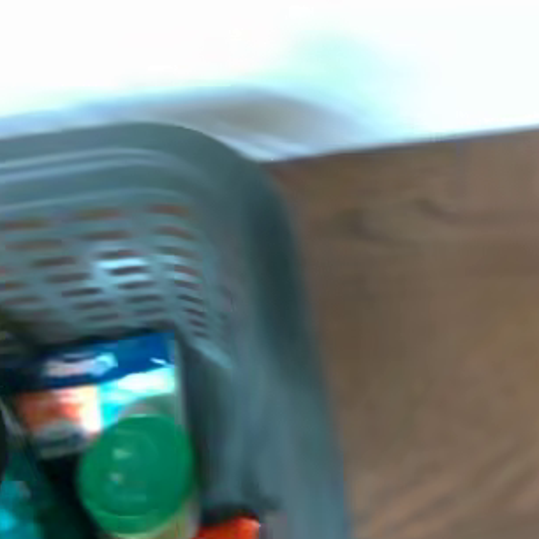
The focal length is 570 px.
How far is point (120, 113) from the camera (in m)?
0.47
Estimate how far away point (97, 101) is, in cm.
44.6
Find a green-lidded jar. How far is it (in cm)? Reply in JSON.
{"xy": [138, 462], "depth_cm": 35.1}
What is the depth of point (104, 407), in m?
0.39
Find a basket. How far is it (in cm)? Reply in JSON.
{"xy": [106, 228], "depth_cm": 29.7}
